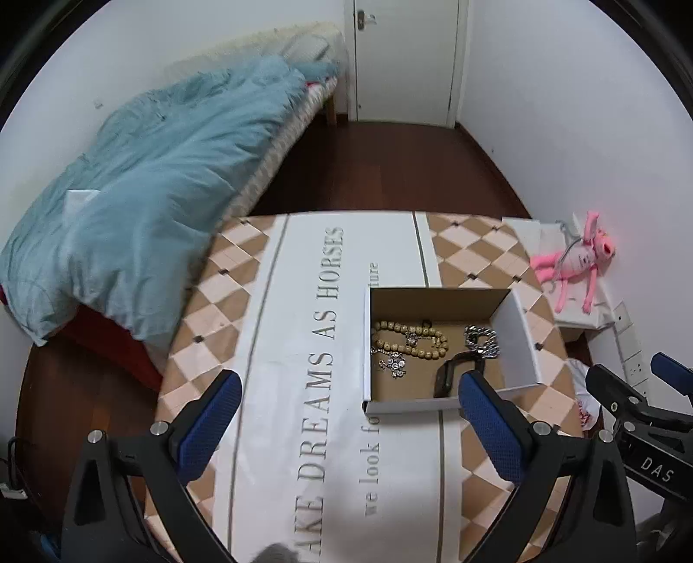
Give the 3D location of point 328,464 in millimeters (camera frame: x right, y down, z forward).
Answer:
(-21, 176, 235)

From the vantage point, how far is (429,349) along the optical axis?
30.8 cm

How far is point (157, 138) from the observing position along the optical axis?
1.992 feet

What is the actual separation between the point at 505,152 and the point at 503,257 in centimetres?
128.3

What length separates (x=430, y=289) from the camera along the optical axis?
0.908 ft

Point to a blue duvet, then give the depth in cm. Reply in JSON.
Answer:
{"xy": [130, 208], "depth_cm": 27.9}

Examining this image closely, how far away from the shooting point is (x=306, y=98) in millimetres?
968

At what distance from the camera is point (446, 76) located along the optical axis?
4.864 feet

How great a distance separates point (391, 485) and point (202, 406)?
9.10 inches

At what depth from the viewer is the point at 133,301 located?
10.65 inches

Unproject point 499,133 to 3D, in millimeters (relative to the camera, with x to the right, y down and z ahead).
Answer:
(922, -983, 1205)

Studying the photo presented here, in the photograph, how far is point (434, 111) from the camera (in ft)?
5.85

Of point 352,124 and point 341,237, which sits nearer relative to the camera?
point 341,237

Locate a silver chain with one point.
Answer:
(481, 340)

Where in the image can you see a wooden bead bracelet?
(409,340)

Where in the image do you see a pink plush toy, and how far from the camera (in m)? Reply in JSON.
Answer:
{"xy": [572, 264], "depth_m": 0.624}

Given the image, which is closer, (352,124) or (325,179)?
(325,179)

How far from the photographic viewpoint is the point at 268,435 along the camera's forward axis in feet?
0.83

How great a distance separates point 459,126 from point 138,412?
2787 millimetres

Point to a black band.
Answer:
[451, 375]

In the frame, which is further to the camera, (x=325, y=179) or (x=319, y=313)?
(x=325, y=179)

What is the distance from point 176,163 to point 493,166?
5.522ft

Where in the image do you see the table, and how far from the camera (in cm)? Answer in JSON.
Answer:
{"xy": [303, 390], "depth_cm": 28.5}
